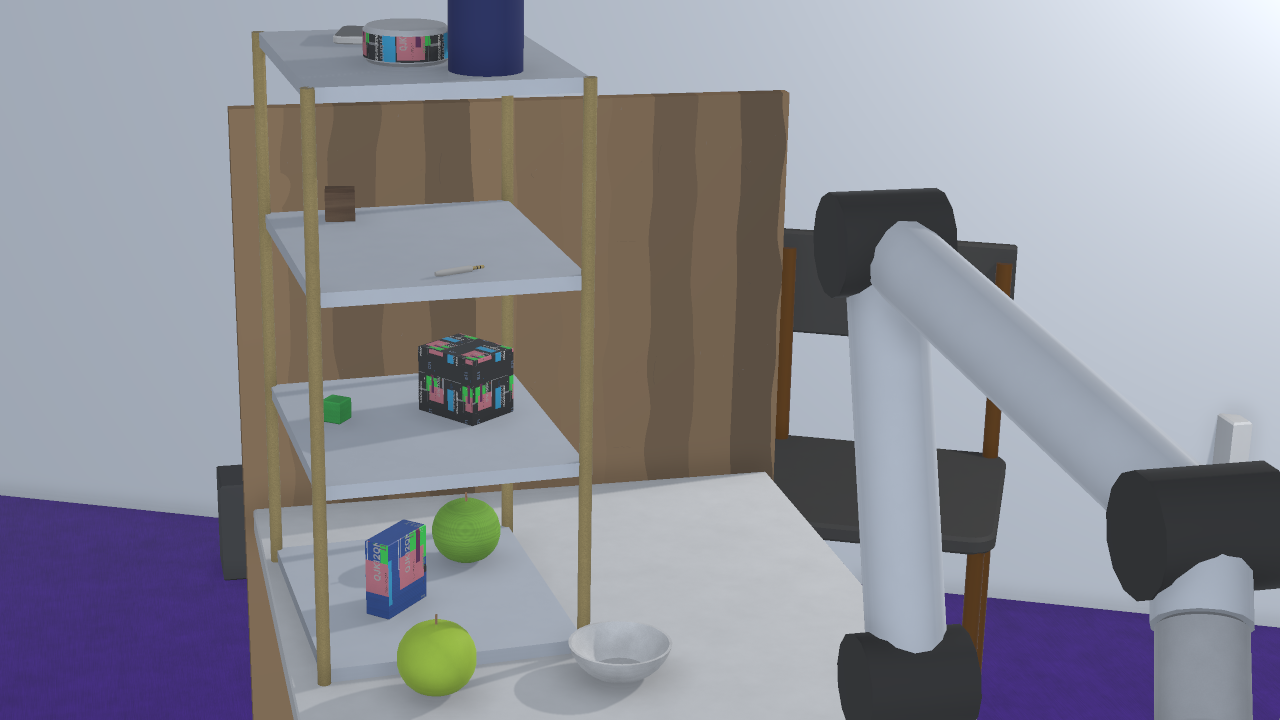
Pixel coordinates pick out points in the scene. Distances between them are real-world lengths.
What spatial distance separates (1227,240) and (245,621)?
203.5 cm

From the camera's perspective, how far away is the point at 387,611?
87.52 inches

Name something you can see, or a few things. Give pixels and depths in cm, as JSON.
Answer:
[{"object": "cube", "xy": [339, 203], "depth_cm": 224.4}]

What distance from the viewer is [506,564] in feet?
7.773

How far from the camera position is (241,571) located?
4355mm

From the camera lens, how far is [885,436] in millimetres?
1817

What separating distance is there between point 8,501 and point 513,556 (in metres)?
2.673

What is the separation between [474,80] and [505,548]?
2.101ft

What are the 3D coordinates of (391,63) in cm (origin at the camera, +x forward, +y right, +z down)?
(203.7, -23.8, -28.4)

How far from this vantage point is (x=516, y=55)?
6.600ft

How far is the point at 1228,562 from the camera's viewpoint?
1.436 metres

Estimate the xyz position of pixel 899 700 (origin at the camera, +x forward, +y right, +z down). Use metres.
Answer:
(1.803, 0.220, 0.289)

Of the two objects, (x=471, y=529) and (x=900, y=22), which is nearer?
(x=471, y=529)

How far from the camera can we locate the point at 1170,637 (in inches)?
56.19

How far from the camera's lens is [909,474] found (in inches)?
71.50

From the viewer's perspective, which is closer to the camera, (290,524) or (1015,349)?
(1015,349)

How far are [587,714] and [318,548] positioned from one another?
12.09 inches

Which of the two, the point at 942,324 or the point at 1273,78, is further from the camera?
the point at 1273,78
